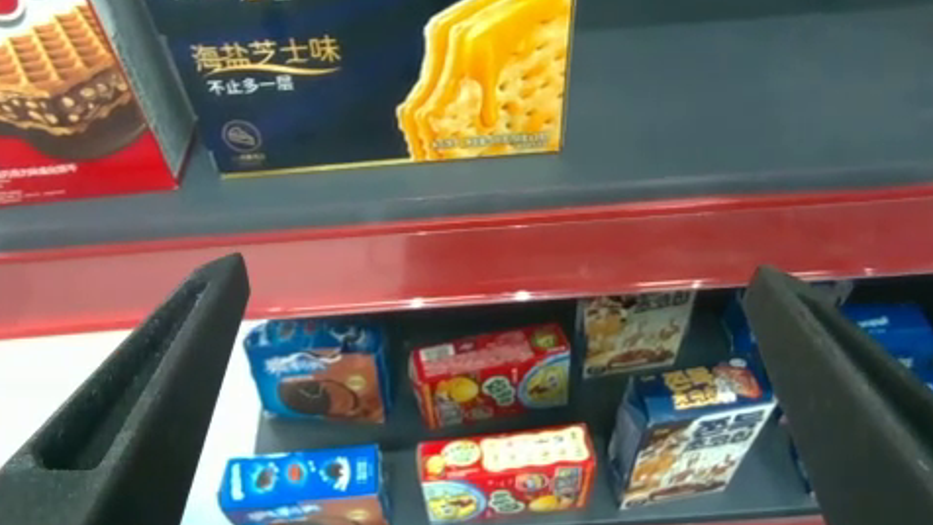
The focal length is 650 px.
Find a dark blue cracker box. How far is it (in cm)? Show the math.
Location: (367, 57)
Opposite edges: (175, 66), (567, 66)
Apparent size = 567 - 175 = 392 px
Physical size ≈ 15.0 cm
Depth = focal length × physical size / apparent size = 650 × 15.0 / 392 = 24.9 cm
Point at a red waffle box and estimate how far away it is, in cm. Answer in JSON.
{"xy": [14, 77], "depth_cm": 24.3}
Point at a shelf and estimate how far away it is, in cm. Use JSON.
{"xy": [604, 243], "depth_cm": 27.1}
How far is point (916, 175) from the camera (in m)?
0.276
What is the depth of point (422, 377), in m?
0.575
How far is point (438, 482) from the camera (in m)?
0.524
